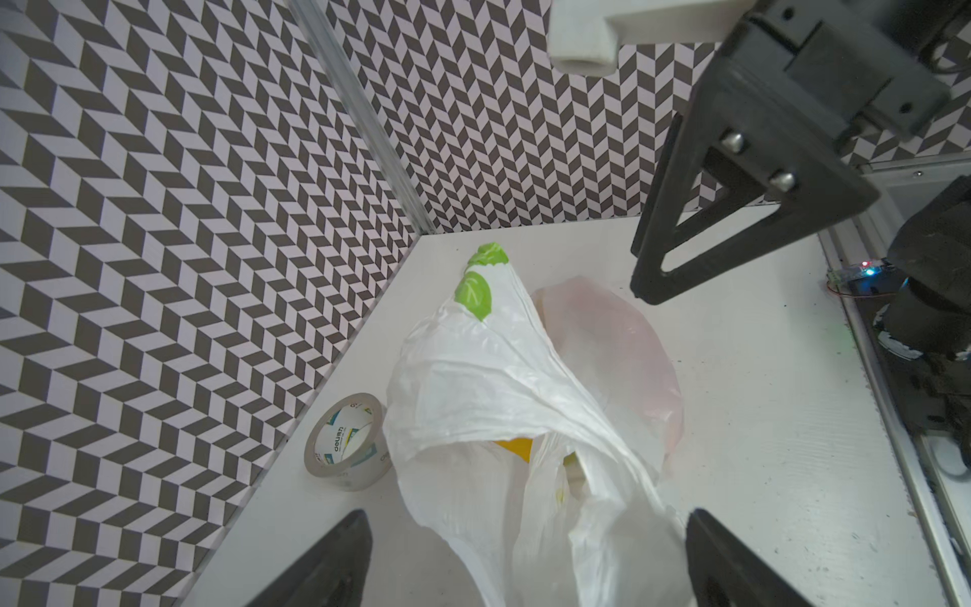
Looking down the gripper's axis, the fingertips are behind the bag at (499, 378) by 0.06 metres.
